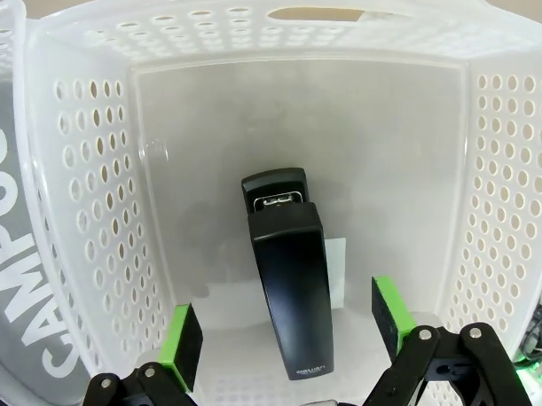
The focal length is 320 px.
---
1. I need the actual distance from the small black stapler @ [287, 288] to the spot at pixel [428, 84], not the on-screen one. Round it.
Around 6 inches, point to point.
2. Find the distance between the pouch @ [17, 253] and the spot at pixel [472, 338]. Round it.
9 inches
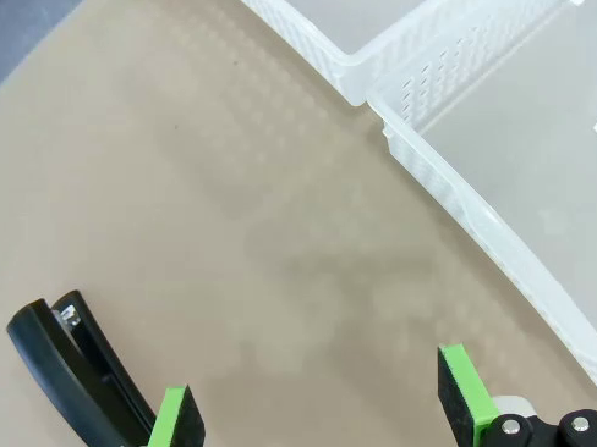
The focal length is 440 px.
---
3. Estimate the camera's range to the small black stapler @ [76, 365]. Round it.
The depth is 8 inches.
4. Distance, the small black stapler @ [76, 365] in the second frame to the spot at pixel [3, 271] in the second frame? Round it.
That's roughly 4 inches.
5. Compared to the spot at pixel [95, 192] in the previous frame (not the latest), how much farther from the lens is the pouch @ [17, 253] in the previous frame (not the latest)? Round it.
The gap is 1 inch.
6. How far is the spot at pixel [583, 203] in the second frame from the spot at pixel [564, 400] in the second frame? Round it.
~5 inches
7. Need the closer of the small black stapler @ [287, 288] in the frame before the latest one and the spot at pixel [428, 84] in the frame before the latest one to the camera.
the small black stapler @ [287, 288] in the frame before the latest one
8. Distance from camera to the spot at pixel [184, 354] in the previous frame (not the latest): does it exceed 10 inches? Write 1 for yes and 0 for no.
0
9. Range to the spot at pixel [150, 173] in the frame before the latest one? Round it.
Close to 6 inches.
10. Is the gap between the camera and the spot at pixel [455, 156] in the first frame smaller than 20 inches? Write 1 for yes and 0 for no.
1
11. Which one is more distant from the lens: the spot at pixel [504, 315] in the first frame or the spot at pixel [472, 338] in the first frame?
The spot at pixel [504, 315] in the first frame is the more distant one.
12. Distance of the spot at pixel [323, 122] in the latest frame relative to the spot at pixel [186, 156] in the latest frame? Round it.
Around 3 inches, point to point.
